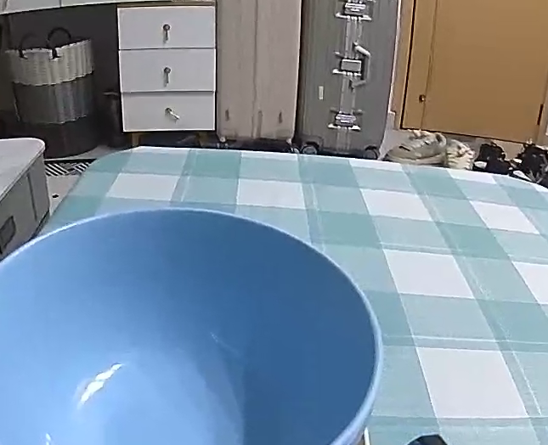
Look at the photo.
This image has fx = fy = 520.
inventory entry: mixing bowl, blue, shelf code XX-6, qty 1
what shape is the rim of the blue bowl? round
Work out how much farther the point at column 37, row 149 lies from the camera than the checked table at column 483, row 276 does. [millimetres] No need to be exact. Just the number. 461
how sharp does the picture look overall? a bit soft and grainy
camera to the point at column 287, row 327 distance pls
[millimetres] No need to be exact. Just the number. 251
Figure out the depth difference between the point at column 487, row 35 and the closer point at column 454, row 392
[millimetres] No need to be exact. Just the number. 1993
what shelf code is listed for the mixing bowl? XX-6
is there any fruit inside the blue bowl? no, there's no fruit visible in the bowl.
